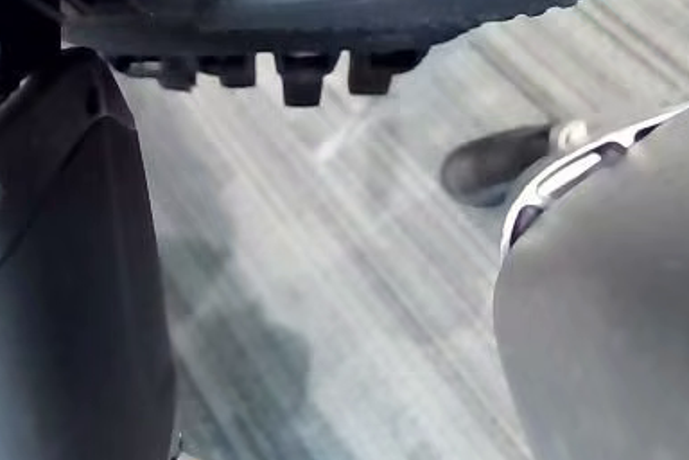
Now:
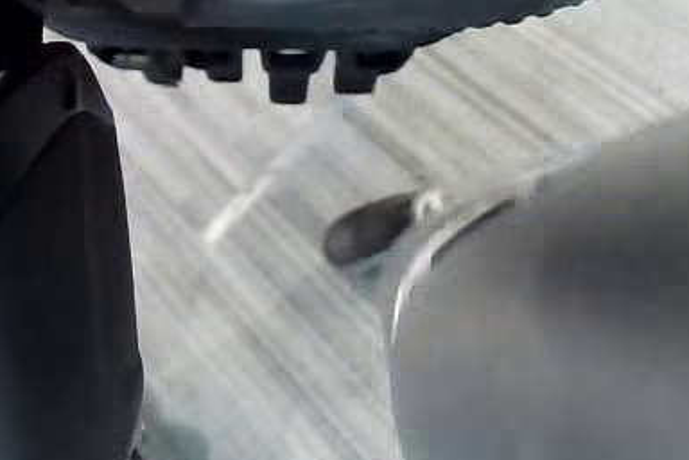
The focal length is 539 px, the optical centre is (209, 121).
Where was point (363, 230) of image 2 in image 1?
[484, 161]
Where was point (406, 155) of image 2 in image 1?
[536, 90]
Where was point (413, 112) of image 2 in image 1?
[549, 48]
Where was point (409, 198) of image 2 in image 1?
[542, 129]
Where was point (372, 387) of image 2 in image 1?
[480, 314]
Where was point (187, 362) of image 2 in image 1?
[291, 273]
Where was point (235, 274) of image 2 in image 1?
[346, 193]
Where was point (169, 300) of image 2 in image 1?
[276, 214]
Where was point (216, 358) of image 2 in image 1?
[320, 272]
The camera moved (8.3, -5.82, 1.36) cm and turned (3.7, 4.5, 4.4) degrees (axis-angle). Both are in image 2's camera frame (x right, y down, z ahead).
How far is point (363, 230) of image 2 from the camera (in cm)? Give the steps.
In image 1: (484, 161)
Lens distortion: small
Corrected for the turn = (484, 161) rotated by (-3.7, -4.5, -4.4) degrees = (437, 175)
Shift in x = 437 - 363 = 74 px
Pixels from centre = 437 - 209 = 228 px
Depth = (focal length * move right - pixels from centre * move ahead) / shift = (539 * 8.3 - 228 * 1.36) / 74 = (4473.7 - 310.08) / 74 = 4163.62 / 74 = 56.3 cm
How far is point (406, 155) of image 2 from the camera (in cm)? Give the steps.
In image 1: (536, 90)
Lens distortion: small
Corrected for the turn = (536, 90) rotated by (-3.7, -4.5, -4.4) degrees = (478, 103)
Shift in x = 478 - 406 = 72 px
Pixels from centre = 478 - 209 = 269 px
Depth = (focal length * move right - pixels from centre * move ahead) / shift = (539 * 8.3 - 269 * 1.36) / 72 = (4473.7 - 365.84) / 72 = 4107.86 / 72 = 57.1 cm
